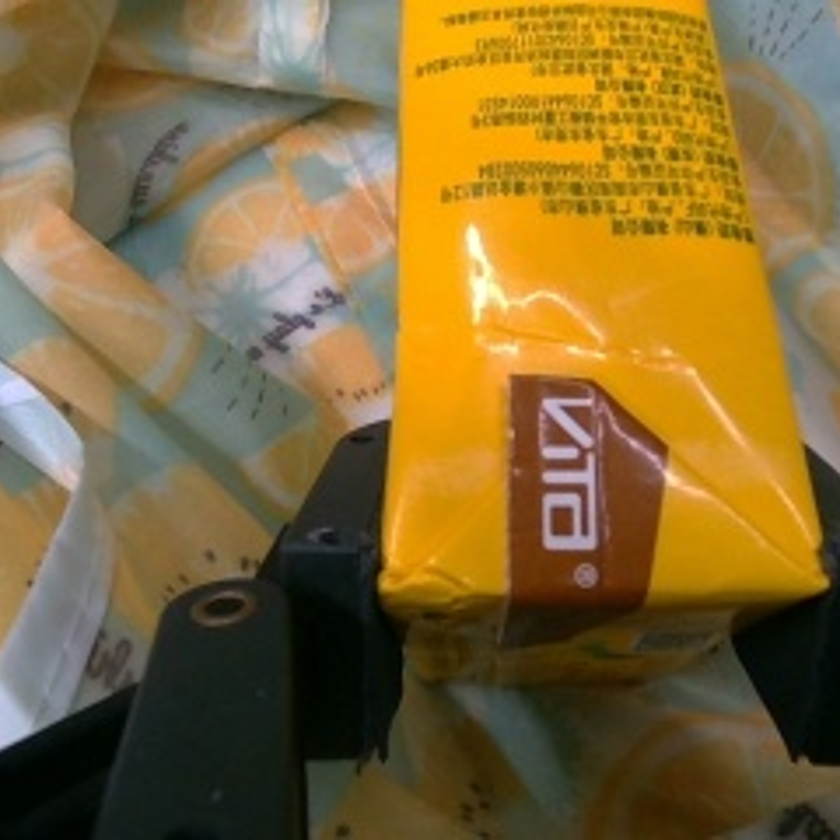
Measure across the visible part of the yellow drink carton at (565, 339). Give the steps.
Actual span ≈ 3.4 cm
Opposite edges: (400, 339), (778, 339)
Span in pixels = 778 - 400 = 378 px
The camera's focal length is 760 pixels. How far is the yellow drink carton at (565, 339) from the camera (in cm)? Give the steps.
Depth = focal length × actual span / span in pixels = 760 × 3.4 / 378 = 6.8 cm
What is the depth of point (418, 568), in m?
0.062
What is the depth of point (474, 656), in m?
0.081
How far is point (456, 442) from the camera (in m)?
0.065
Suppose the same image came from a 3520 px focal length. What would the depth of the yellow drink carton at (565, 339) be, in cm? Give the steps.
Depth = focal length × actual span / span in pixels = 3520 × 3.4 / 378 = 31.7 cm
